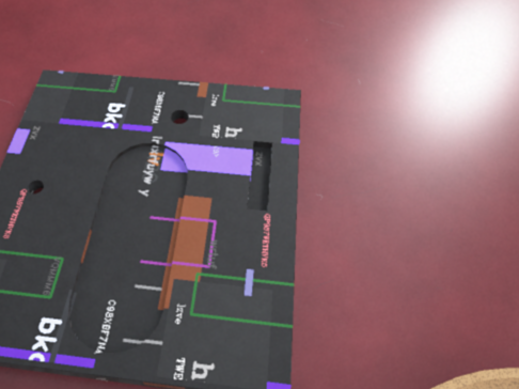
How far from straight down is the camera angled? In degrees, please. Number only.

31

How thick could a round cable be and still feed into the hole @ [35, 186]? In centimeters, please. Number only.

1.0

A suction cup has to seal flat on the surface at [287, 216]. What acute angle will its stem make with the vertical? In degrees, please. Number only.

0

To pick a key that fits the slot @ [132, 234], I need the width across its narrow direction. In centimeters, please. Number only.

5.2

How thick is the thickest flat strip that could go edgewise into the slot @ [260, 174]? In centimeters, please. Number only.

1.3

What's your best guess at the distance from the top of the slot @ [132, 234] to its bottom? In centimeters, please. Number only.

0.4

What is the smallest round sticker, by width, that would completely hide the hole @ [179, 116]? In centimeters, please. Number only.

1.3

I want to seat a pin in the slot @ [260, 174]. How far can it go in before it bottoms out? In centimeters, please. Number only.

0.7

